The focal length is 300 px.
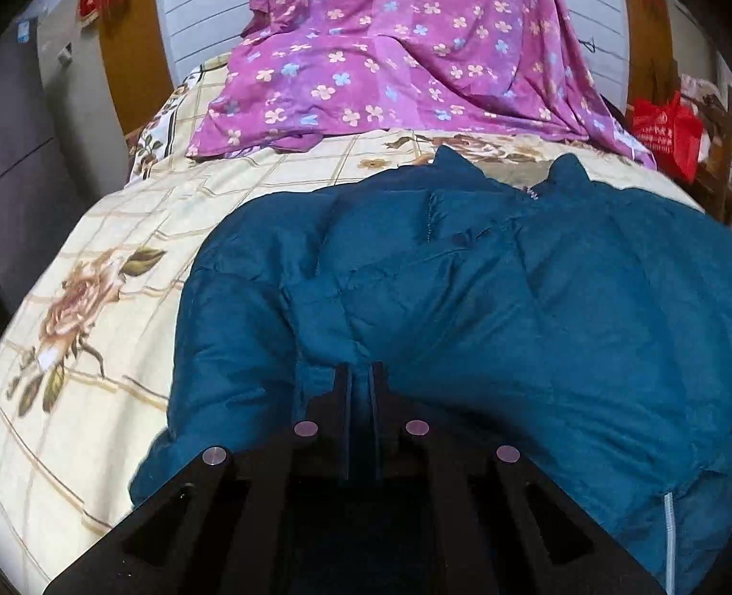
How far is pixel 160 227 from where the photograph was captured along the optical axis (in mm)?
301

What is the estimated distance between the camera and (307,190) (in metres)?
0.314

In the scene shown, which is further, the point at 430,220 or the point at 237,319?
the point at 430,220

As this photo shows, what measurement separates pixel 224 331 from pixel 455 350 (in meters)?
0.096

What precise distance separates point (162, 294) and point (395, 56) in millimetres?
719

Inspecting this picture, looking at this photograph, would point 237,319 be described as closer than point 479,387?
No

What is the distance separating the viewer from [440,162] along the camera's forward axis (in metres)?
0.262

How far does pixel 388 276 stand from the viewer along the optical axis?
0.128m

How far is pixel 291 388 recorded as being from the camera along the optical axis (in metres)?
0.114

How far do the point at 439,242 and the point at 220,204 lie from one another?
0.975 feet

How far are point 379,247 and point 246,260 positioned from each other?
0.223 feet

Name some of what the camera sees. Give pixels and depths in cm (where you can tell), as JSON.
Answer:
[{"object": "purple flowered cloth", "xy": [384, 76], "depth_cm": 52.3}, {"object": "dark cabinet", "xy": [16, 157]}, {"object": "red bag", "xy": [667, 133]}, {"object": "puffy blue jacket", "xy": [504, 301]}]

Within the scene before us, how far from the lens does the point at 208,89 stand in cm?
56.2

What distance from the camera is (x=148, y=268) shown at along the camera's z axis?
0.798 feet

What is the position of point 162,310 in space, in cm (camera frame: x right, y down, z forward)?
(-15.9, 0.9, 19.1)

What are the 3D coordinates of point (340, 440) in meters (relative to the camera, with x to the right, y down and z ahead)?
(-0.007, 0.038, 0.071)

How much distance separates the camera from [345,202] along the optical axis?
0.596 ft

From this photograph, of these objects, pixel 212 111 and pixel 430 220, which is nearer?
pixel 430 220
